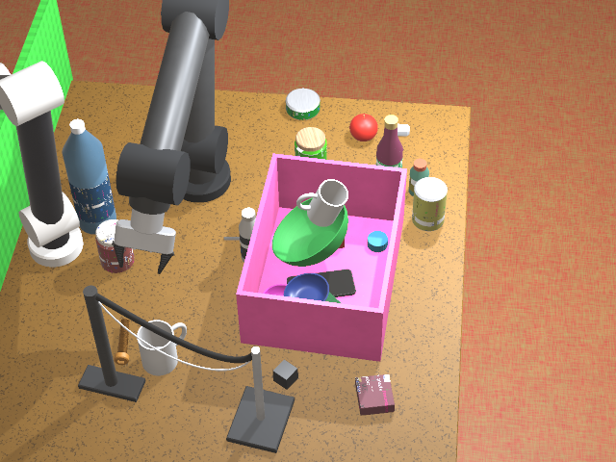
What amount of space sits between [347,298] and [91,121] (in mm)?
837

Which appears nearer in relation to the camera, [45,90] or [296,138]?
[45,90]

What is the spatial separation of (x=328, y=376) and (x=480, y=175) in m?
1.51

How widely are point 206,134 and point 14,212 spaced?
18.36 inches

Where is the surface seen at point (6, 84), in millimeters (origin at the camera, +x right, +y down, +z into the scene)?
(-567, -276, 2376)

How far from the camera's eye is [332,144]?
3068 millimetres

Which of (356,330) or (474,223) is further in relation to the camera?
(474,223)

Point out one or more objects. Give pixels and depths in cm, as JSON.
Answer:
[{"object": "block", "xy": [285, 374], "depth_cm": 259.2}, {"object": "can", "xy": [429, 203], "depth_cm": 280.8}]

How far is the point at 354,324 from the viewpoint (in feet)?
8.44

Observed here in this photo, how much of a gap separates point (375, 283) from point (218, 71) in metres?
1.71

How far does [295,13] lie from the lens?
4.49 metres

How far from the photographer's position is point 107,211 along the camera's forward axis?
285.6 cm

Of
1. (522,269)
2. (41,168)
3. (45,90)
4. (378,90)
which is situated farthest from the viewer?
(378,90)

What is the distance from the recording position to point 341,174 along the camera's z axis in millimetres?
2815

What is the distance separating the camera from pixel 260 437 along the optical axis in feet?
8.28

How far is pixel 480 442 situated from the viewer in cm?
334.9

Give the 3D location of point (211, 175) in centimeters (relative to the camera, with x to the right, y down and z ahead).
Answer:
(-22.5, -12.9, 293.9)

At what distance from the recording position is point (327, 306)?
2.54 m
